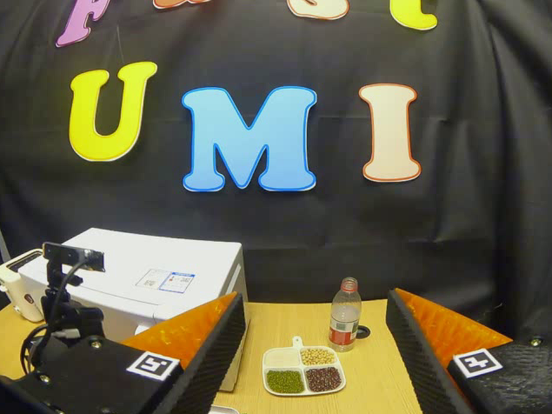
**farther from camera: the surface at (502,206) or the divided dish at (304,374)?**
The surface at (502,206)

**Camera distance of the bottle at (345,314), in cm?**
47.6 centimetres

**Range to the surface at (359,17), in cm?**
57.1 centimetres

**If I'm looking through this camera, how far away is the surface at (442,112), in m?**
0.613 metres

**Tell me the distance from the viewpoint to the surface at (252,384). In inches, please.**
16.8 inches

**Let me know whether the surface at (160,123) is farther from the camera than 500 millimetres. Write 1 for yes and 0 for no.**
1

